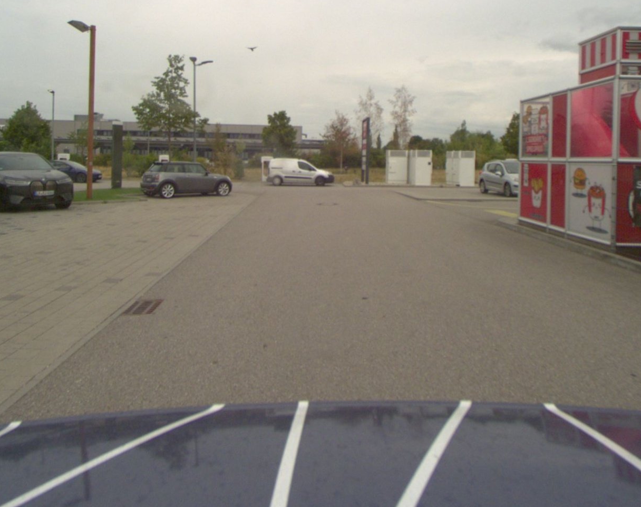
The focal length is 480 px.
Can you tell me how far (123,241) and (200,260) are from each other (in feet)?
8.46

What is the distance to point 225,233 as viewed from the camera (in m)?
10.9

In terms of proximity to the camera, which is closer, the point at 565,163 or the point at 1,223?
the point at 565,163

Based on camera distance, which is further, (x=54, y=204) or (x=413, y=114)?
(x=413, y=114)

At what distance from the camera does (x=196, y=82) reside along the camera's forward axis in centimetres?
2129

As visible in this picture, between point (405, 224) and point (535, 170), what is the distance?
354 cm

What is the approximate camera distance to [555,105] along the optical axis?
8.17 meters

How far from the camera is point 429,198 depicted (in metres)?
19.4

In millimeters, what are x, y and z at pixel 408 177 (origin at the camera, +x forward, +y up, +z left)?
(32534, 5293, -5936)

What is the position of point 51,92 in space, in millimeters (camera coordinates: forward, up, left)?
(30773, 10921, 18475)

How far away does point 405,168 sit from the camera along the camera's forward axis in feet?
105

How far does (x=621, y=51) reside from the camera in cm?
821

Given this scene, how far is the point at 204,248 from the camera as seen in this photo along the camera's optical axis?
910 cm

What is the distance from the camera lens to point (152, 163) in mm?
34150

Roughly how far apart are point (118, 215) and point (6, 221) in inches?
107

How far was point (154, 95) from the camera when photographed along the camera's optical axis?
67.1ft

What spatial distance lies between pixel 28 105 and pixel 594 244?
41.6 m

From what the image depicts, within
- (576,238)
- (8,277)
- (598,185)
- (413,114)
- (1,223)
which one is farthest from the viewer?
(413,114)

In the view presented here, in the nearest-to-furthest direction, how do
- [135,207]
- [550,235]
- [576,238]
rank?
[576,238] < [550,235] < [135,207]

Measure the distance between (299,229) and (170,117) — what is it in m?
11.3

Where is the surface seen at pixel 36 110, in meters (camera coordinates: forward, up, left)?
(36.45, 11.39, 22.96)

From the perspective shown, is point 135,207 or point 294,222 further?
point 135,207

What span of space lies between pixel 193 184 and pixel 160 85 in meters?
5.17
